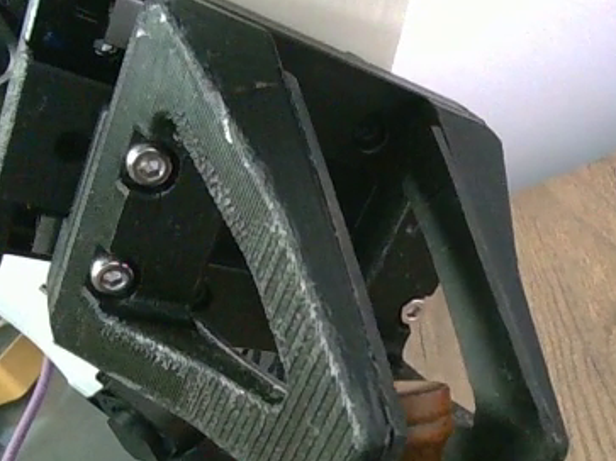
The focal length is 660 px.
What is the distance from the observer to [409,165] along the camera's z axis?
131 mm

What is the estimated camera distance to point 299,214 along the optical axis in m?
0.087

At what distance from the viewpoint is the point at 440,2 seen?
62.7 cm

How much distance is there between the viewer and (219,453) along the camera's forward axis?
0.496 metres

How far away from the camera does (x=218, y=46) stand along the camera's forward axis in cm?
10.3

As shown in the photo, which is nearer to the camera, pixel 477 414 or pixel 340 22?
pixel 477 414

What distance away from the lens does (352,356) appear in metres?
0.076

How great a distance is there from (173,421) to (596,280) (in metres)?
0.336

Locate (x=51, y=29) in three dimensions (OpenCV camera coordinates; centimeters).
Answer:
(-4.5, -3.6, 12.8)

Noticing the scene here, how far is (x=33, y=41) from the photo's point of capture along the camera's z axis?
5.04 inches

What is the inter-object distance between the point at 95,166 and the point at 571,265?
0.487m

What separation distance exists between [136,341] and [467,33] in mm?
599

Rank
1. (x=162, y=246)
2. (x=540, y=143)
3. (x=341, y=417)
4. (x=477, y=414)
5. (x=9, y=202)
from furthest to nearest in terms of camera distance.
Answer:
(x=540, y=143) → (x=9, y=202) → (x=162, y=246) → (x=477, y=414) → (x=341, y=417)

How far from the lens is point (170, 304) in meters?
0.122

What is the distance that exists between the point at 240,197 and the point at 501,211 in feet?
0.167

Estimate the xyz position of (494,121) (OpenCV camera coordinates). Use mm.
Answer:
(196, -115, 687)

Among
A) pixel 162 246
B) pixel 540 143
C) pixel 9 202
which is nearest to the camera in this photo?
pixel 162 246

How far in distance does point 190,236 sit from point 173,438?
388 millimetres

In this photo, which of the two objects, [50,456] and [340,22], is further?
[50,456]

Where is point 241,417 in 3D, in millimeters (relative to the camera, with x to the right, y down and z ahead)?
(-9, 25, 89)

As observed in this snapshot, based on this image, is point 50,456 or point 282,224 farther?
point 50,456

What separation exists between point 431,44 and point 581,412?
386 millimetres

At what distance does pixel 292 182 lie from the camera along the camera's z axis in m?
0.091
